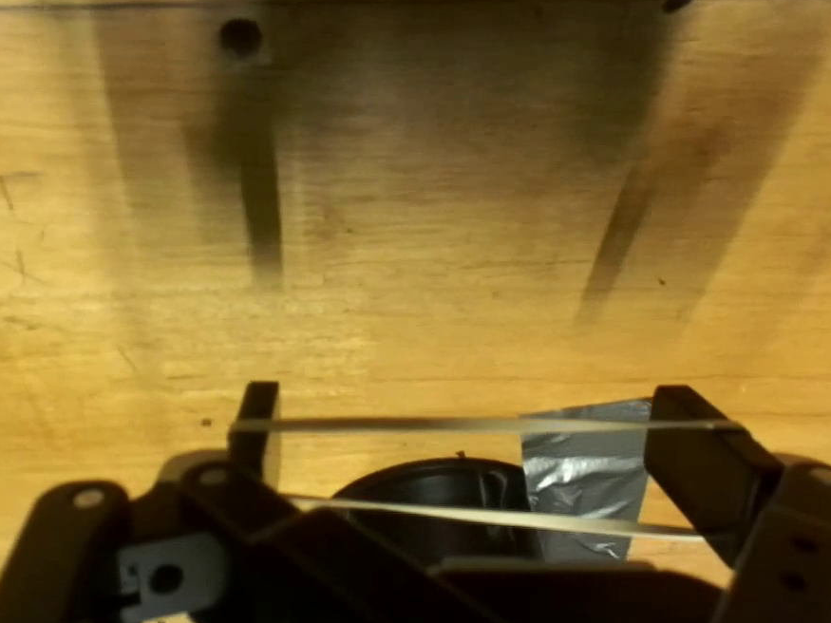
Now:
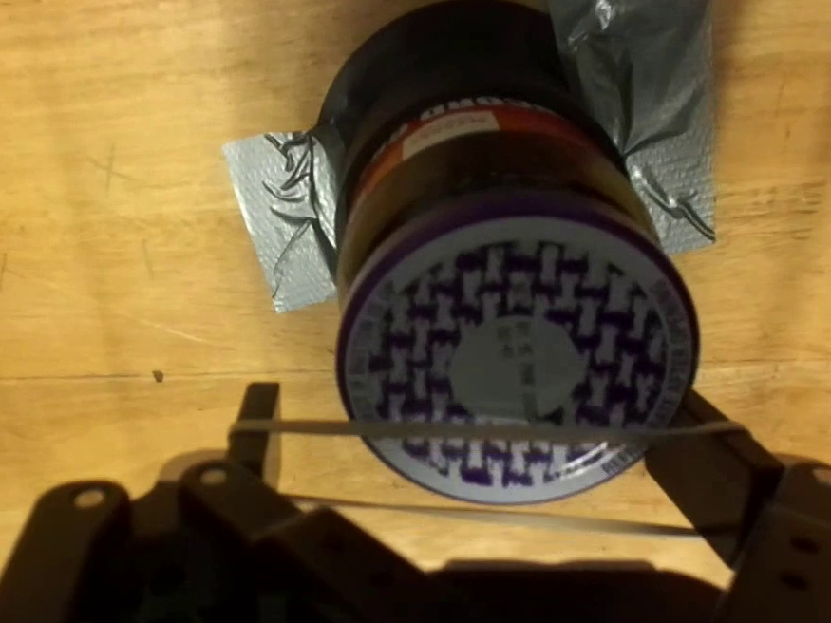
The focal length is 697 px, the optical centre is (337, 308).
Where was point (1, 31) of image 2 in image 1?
[20, 463]
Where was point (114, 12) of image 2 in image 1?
[131, 455]
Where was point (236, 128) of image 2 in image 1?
hidden
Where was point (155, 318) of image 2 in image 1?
hidden
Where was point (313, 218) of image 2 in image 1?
hidden
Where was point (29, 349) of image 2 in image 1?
hidden
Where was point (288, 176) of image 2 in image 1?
hidden
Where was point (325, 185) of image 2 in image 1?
hidden
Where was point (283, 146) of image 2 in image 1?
hidden
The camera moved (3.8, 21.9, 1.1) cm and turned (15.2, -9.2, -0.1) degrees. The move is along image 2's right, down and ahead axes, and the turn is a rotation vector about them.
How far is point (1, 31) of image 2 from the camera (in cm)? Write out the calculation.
Same point in image 1: (20, 463)
Lens distortion: small
Corrected for the turn = (20, 463) rotated by (-15.2, 9.2, 0.1) degrees = (123, 658)
Parallax in y = 658 − 31 = 627 px
Pixels from centre = 658 − 308 = 350 px
Depth = (focal length × move down − pixels from centre × move ahead) / parallax = (697 × 21.9 − 350 × 1.1) / 627 = (15264.3 − 385) / 627 = 14879.3 / 627 = 23.7 cm
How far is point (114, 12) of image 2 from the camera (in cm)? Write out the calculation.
Same point in image 1: (131, 455)
Lens distortion: small
Corrected for the turn = (131, 455) rotated by (-15.2, 9.2, 0.1) degrees = (235, 655)
Parallax in y = 655 − 12 = 643 px
Pixels from centre = 655 − 308 = 347 px
Depth = (focal length × move down − pixels from centre × move ahead) / parallax = (697 × 21.9 − 347 × 1.1) / 643 = (15264.3 − 381.7) / 643 = 14882.6 / 643 = 23.1 cm
